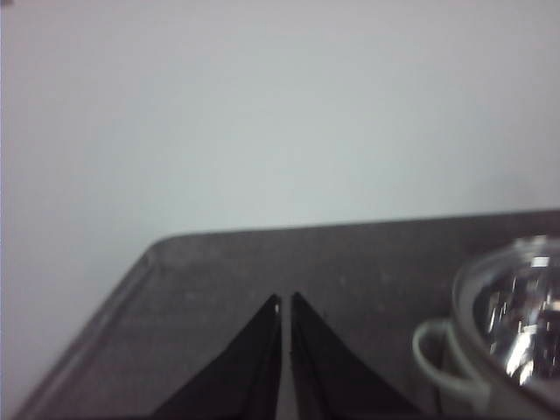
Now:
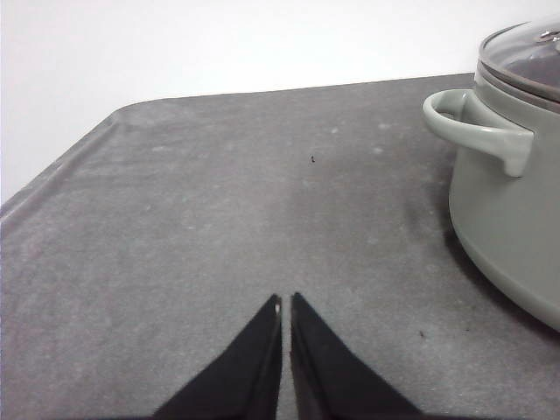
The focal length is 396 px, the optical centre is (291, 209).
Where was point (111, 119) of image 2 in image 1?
[147, 258]
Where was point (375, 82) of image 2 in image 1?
[377, 222]
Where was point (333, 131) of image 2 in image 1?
[342, 282]
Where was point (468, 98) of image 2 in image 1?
[446, 331]
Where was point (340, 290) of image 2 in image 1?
out of view
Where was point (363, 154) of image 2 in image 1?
[369, 312]
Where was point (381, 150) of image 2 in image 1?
[383, 307]
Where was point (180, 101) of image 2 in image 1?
[207, 237]
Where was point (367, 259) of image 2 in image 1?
out of view
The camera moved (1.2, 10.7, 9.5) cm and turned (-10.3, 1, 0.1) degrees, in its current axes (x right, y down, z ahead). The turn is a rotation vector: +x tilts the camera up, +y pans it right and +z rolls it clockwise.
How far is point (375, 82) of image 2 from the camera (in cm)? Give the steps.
In image 1: (377, 222)
Lens distortion: small
Corrected for the turn = (377, 222) rotated by (10.3, -1, -0.1) degrees = (371, 150)
Parallax in y = 150 - 82 = 68 px
Pixels from centre = 150 - 209 = -59 px
Depth = (focal length * move down - pixels from centre * move ahead) / parallax = (396 * 10.7 - (-59) * 9.5) / 68 = (4237.2 - (-560.5)) / 68 = 4797.7 / 68 = 70.6 cm
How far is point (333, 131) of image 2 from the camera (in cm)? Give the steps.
In image 1: (342, 282)
Lens distortion: small
Corrected for the turn = (342, 282) rotated by (10.3, -1, -0.1) degrees = (334, 210)
Parallax in y = 210 - 131 = 79 px
Pixels from centre = 210 - 209 = 1 px
Depth = (focal length * move down - pixels from centre * move ahead) / parallax = (396 * 10.7 - 1 * 9.5) / 79 = (4237.2 - 9.5) / 79 = 4227.7 / 79 = 53.5 cm
